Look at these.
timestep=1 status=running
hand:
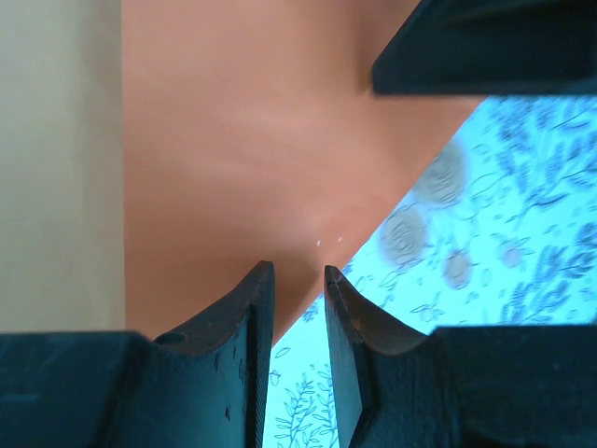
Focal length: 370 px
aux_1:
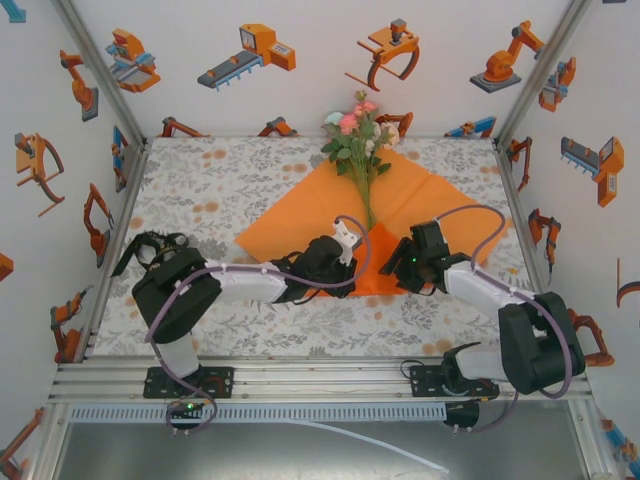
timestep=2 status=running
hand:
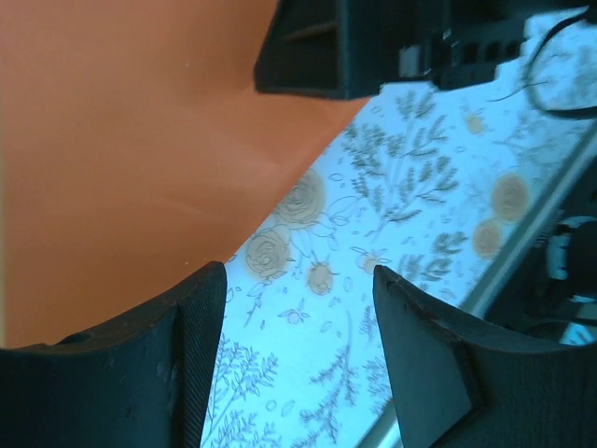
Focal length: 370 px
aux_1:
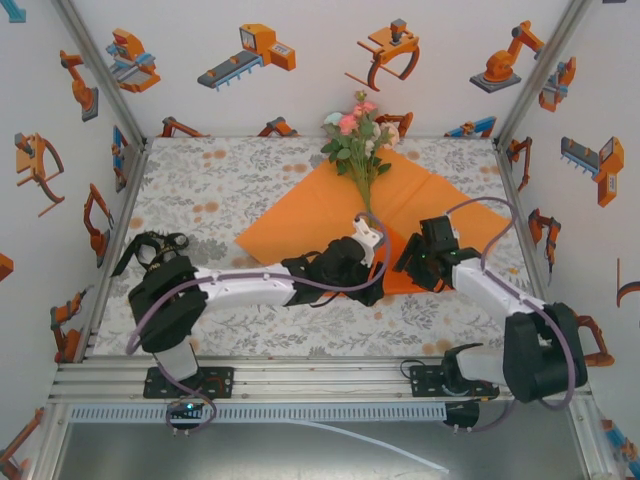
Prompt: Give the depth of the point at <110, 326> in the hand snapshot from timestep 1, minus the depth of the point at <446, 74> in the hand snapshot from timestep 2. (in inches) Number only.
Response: 0.8

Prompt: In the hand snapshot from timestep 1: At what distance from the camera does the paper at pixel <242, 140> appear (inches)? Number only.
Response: 6.2

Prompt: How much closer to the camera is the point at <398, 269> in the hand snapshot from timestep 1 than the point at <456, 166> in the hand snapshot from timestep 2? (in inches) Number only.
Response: 3.4

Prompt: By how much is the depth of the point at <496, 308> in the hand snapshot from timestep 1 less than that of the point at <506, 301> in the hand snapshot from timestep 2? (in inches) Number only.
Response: 2.9

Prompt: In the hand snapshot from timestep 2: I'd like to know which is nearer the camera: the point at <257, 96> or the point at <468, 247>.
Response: point at <257, 96>

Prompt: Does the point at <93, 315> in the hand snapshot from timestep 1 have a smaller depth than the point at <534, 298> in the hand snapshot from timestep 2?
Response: yes

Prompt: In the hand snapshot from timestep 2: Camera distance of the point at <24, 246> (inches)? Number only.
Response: 7.3

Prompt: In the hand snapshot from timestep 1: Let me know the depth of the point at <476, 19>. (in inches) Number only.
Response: 4.3

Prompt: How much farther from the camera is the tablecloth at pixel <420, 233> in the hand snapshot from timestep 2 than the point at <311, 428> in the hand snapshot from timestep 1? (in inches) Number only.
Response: 3.4

